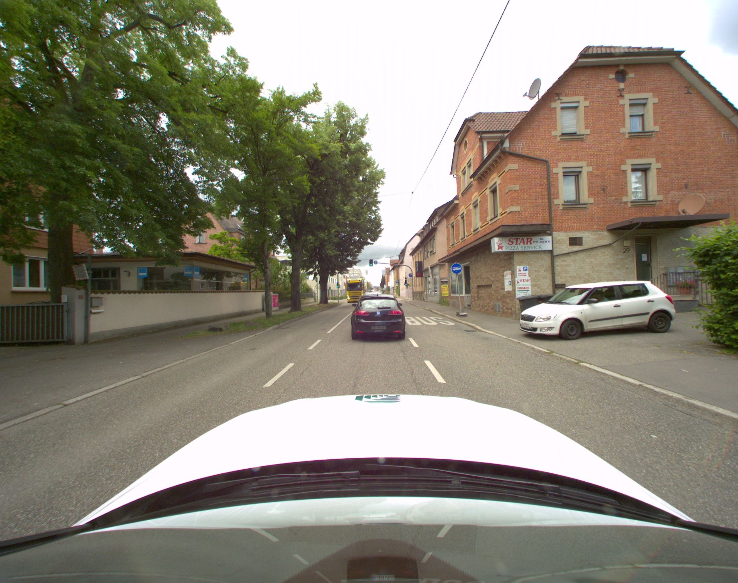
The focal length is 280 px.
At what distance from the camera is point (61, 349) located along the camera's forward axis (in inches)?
323

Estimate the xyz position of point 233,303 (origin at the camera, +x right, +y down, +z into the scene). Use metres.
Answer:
(-9.72, 0.93, 19.08)

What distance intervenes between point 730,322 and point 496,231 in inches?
292

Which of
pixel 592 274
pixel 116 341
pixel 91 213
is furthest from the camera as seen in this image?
pixel 592 274

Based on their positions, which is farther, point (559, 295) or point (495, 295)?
point (495, 295)

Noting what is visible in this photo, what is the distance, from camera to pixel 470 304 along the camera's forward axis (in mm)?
18554

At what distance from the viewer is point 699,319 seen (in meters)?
5.88

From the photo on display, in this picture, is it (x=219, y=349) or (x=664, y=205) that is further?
(x=664, y=205)

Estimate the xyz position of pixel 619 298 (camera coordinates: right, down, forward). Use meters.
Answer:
(6.79, 0.23, 7.64)

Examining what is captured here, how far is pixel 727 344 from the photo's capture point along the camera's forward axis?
551cm

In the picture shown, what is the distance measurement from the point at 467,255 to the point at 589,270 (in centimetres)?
704

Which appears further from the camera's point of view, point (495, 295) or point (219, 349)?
point (495, 295)

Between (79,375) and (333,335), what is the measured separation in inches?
244

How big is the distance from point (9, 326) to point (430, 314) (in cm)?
1822

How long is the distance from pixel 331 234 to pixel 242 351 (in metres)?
15.0

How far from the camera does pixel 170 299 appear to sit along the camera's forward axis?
1328 centimetres

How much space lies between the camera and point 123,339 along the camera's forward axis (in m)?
10.0

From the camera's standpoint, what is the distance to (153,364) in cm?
657

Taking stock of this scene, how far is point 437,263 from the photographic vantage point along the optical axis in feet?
86.7

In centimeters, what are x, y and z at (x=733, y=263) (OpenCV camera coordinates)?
(686, -50, 528)

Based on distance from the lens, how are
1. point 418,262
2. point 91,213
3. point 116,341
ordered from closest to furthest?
point 91,213 → point 116,341 → point 418,262

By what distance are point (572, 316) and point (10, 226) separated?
19835mm

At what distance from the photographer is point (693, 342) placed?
621 centimetres
